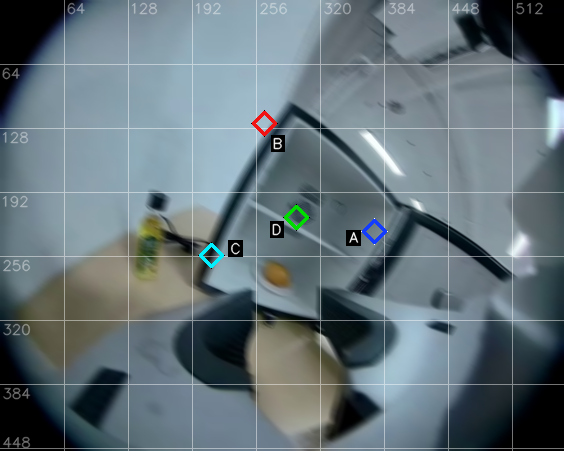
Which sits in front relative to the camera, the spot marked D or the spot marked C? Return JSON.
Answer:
{"result": "spot marked C"}
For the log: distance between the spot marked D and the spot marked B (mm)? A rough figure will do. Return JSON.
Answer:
{"result_mm": 1210}
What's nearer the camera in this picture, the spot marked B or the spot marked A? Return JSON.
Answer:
{"result": "spot marked A"}
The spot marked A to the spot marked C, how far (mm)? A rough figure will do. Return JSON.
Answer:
{"result_mm": 434}
